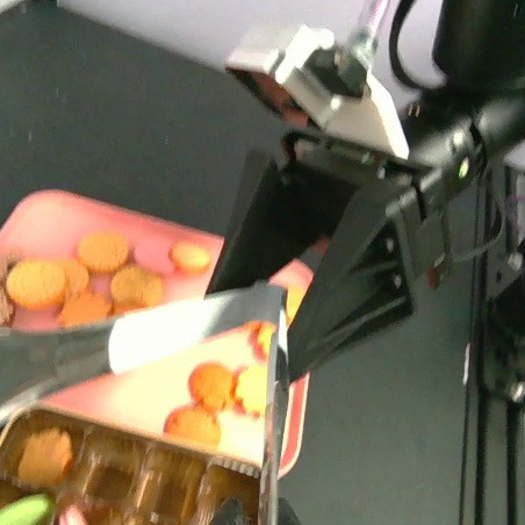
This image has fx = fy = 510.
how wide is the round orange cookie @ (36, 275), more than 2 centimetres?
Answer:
yes
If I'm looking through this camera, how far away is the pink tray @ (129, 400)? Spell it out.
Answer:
forty centimetres
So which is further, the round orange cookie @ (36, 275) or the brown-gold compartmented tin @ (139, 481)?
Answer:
the round orange cookie
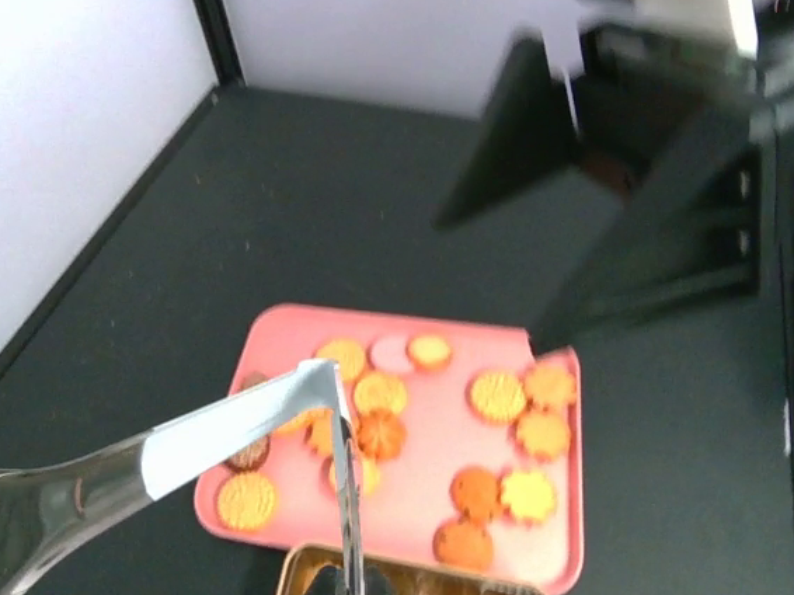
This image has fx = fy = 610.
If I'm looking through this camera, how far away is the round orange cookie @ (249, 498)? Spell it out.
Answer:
forty-nine centimetres
